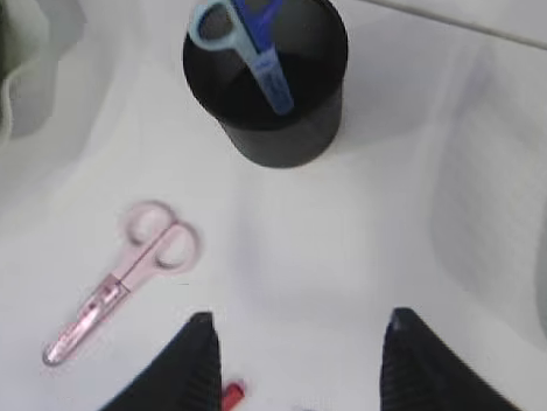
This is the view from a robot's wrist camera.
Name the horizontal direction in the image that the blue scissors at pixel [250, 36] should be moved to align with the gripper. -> Right.
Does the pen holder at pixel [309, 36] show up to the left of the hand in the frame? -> No.
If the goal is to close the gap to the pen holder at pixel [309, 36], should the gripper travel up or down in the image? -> Up.
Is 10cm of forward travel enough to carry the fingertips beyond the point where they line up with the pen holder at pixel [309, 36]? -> No.
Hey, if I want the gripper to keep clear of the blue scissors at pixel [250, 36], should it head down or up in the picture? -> Down.
